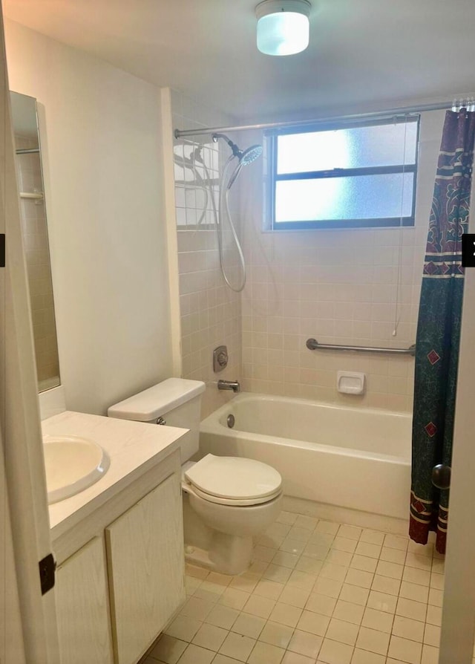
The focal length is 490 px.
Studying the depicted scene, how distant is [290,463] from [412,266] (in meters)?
1.35

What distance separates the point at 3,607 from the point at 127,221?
1781mm

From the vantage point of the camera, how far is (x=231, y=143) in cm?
271

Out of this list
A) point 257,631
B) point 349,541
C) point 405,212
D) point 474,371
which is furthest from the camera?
point 405,212

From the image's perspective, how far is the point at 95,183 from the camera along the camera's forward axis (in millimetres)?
2004

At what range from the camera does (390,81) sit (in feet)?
7.74

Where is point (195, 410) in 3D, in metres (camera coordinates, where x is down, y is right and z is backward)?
(0.38, -0.21, -2.40)

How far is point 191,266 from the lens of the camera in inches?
107

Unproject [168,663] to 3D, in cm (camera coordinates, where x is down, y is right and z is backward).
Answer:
(118, -25, -175)

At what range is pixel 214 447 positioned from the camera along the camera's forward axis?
2781 millimetres

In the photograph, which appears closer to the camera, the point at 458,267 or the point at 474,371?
the point at 474,371

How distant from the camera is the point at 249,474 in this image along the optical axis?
223 cm

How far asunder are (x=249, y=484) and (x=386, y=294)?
148 cm

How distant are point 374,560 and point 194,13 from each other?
7.70ft

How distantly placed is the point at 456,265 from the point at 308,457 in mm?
1198

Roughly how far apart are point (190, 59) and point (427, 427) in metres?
1.89

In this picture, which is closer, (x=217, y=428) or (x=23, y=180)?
(x=23, y=180)

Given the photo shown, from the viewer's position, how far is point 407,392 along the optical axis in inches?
119

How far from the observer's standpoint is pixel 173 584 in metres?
1.71

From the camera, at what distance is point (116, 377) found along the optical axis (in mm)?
2207

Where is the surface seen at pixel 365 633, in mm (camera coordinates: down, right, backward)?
(1149, 488, -1863)

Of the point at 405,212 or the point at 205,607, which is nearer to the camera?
the point at 205,607

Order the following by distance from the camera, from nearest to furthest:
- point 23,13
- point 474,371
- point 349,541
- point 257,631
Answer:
point 474,371, point 23,13, point 257,631, point 349,541
